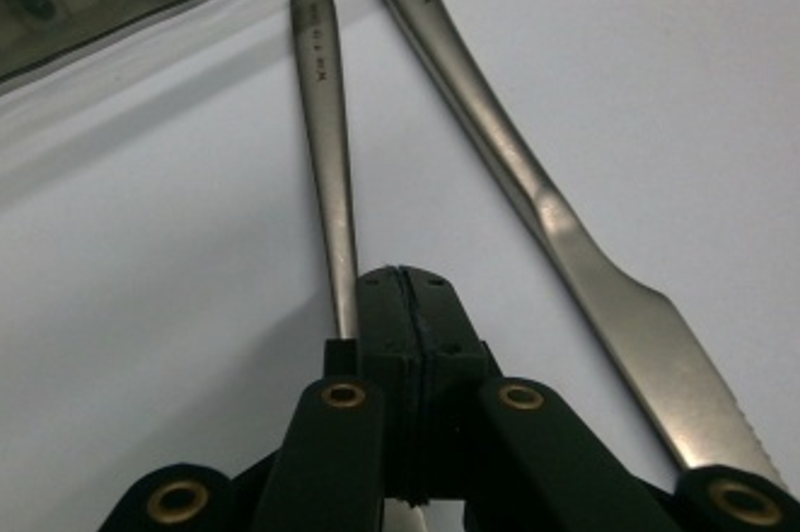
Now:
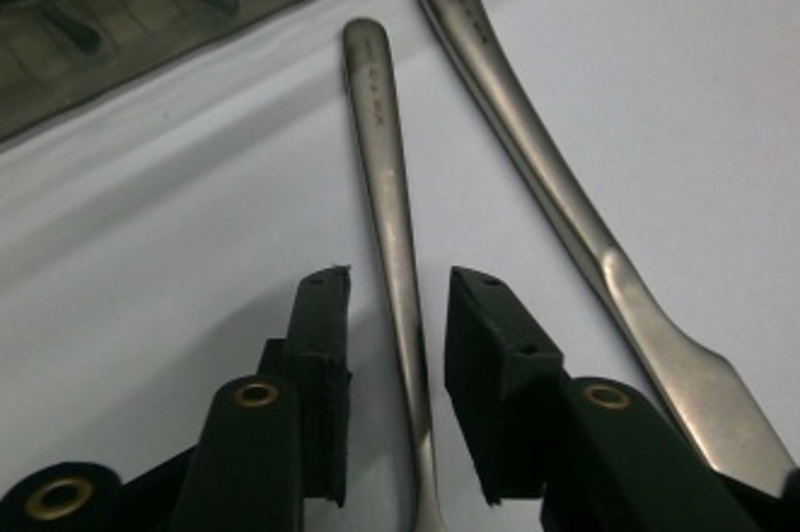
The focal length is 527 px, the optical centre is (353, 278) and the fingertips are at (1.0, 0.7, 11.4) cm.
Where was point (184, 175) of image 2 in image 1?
[133, 130]
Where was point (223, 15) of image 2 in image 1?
out of view
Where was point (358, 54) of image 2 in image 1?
[304, 17]
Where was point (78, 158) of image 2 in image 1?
[32, 115]
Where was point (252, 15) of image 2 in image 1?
out of view
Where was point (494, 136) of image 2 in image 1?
[435, 88]
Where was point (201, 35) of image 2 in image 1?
[154, 1]
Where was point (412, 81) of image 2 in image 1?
[357, 41]
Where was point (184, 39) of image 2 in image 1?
[137, 6]
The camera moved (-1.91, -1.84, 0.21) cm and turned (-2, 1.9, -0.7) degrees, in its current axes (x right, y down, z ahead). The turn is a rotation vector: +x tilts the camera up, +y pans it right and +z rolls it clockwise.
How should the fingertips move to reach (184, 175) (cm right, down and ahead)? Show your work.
Match in image 1: (133, 130)
Lens distortion: small
Corrected for the turn = (133, 130) rotated by (2, -1.9, 0.7) degrees = (112, 105)
Shift in x = 112 - 184 = -72 px
Pixels from centre = 112 - 353 = -241 px
Depth = (focal length * move right - pixels from centre * move ahead) / shift = (527 * (-1.91) - (-241) * 0.21) / (-72) = (-1006.57 - (-50.61)) / (-72) = -955.96 / (-72) = 13.3 cm
Right of the camera = (x - centre x) * depth / focal length = (184 - 353) * 13.3 / 527 = -4.3 cm
Down from the camera = (y - centre y) * depth / focal length = (175 - 278) * 13.3 / 527 = -2.6 cm
Offset = (right, down, depth) - fingertips = (-4.3, -2.6, 13.3) - (1.0, 0.7, 11.4) = (-5.3, -3.3, 1.9) cm
Is that point where the fingertips would close? no
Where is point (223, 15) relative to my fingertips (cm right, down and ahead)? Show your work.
Match in image 1: out of view, so can't triangulate
Depth ~ 13.6 cm
Right of the camera = (x - centre x) * depth / focal length = (223 - 353) * 13.6 / 527 = -3.4 cm
Down from the camera = (y - centre y) * depth / focal length = (15 - 278) * 13.6 / 527 = -6.8 cm
Offset = (right, down, depth) - fingertips = (-3.4, -6.8, 13.6) - (1.0, 0.7, 11.4) = (-4.4, -7.5, 2.2) cm
Is that point where the fingertips would close? no
